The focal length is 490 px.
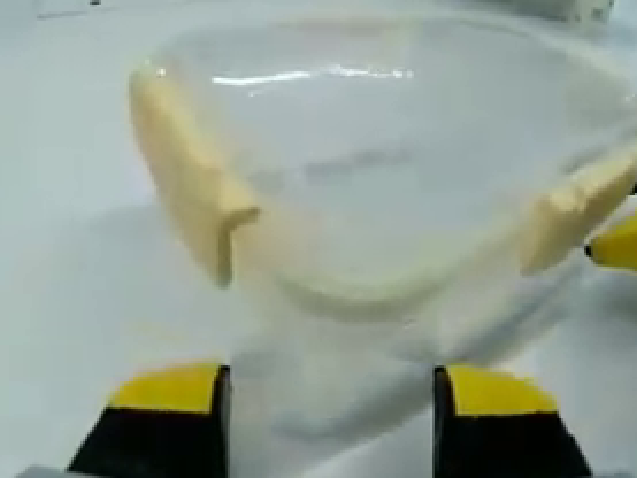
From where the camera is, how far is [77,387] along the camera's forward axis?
0.125 metres

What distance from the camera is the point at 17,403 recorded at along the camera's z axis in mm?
115

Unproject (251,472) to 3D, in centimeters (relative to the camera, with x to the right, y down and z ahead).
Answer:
(-1.8, 6.3, 11.8)

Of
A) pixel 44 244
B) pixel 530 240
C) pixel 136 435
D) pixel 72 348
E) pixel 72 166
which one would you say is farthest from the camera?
pixel 72 166

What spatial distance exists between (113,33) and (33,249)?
22.2cm

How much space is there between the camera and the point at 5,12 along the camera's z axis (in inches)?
12.75

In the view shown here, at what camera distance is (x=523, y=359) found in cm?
15.5

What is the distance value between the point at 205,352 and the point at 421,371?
0.066 meters

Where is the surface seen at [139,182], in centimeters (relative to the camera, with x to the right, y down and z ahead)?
(-7.6, -2.2, 19.5)

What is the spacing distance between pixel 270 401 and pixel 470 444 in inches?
2.76

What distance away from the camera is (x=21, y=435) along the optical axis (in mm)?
108

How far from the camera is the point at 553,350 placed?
159 millimetres

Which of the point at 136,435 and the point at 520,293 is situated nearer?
the point at 136,435

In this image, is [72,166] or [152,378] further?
[72,166]

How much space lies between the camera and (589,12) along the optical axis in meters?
0.522

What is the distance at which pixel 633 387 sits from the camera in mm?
147

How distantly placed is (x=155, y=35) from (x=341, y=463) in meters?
0.308

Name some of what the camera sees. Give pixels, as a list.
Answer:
- clear plastic container (387, 148)
